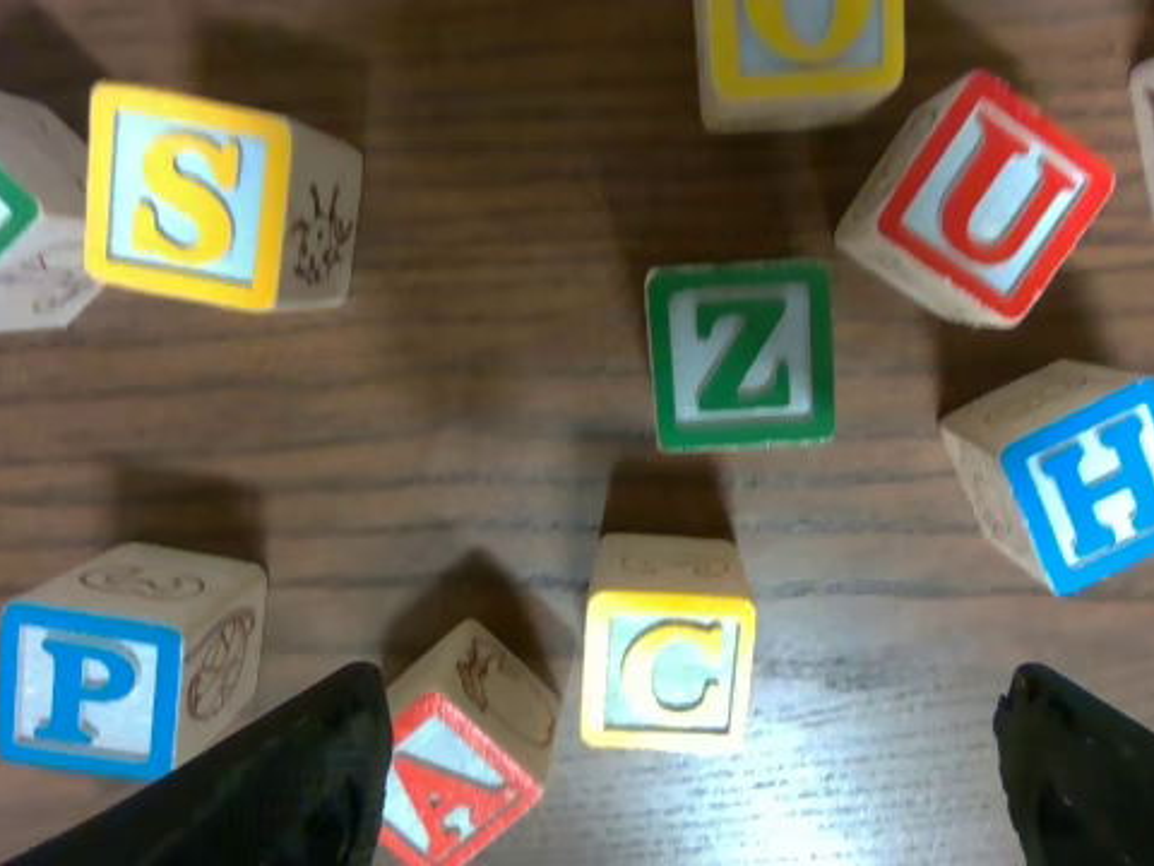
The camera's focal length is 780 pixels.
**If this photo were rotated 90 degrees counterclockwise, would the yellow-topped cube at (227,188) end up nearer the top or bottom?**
Bottom.

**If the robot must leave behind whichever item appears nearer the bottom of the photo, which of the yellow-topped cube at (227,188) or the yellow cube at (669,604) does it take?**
The yellow-topped cube.

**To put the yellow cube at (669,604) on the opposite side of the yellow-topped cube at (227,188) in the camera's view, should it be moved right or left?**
Left.

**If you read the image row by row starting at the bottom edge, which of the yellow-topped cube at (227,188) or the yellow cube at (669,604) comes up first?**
The yellow cube.

